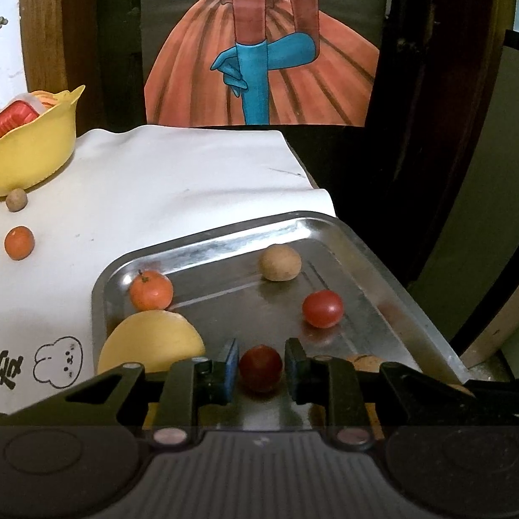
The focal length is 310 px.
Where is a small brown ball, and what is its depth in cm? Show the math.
Location: (279, 261)
Endpoints: (258, 262), (301, 262)
Size in pixels = 301 - 258 = 43 px
Real size ≈ 3.0 cm
Depth = focal length * real size / size in pixels = 310 * 3.0 / 43 = 21.6 cm
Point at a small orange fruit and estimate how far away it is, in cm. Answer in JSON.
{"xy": [19, 242], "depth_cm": 22.3}
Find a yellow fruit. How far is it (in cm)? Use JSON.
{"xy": [157, 339], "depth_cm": 13.3}
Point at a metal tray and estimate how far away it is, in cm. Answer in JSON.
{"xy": [222, 294], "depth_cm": 21.7}
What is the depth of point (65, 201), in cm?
30.2
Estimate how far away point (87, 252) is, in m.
0.245
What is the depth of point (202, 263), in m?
0.237
